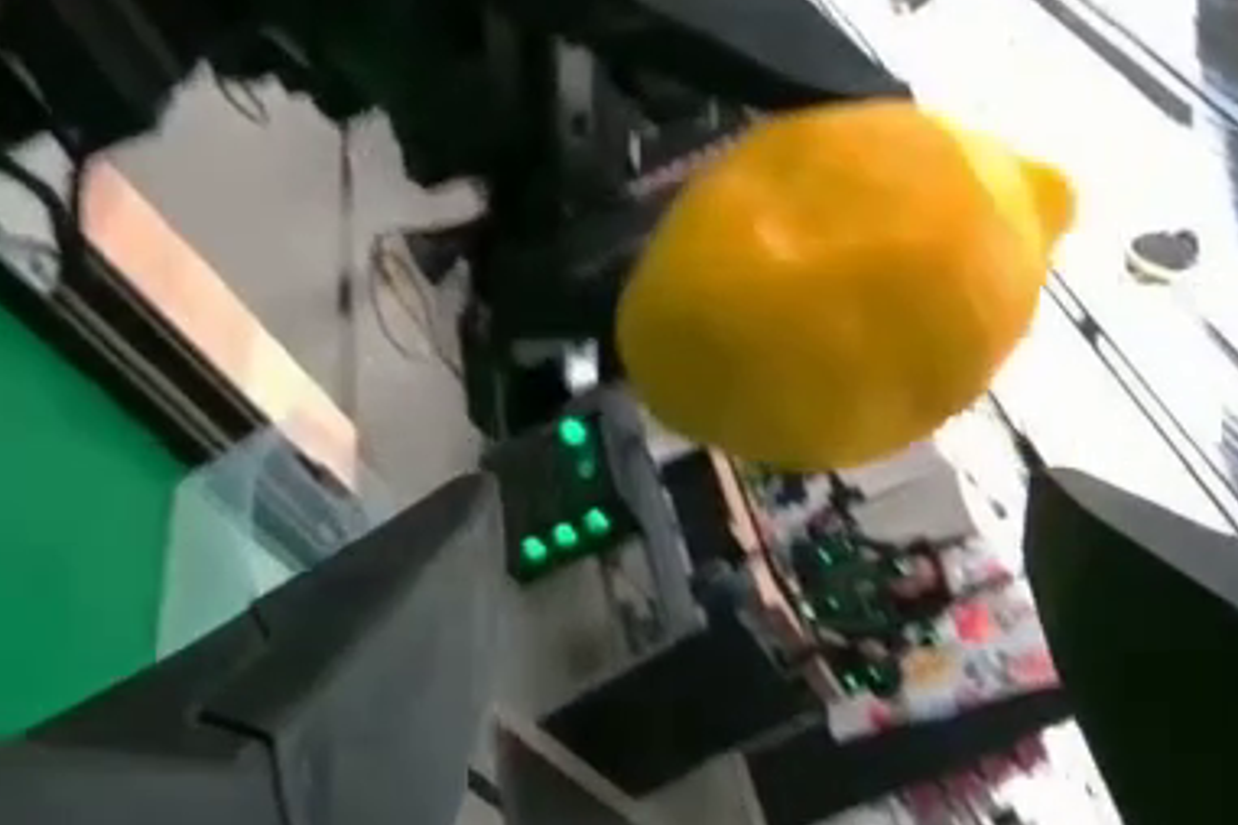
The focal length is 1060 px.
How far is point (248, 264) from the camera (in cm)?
292.4
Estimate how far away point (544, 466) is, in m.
3.934
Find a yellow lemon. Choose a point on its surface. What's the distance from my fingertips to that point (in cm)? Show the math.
Where the fingertips would meet: at (751, 534), depth ~ 10.9 cm
Yellow lemon: at (839, 271), depth ~ 13.9 cm
Ahead = object depth - fingertip depth = 13.9 - 10.9 = 3.0 cm
Right of the fingertips ~ 1.5 cm
Down from the fingertips ~ -2.9 cm
Total distance = sqrt(ahead**2 + right**2 + down**2) = sqrt(3.0**2 + 1.5**2 + (-2.9)**2) = 4.4 cm
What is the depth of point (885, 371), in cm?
14.4
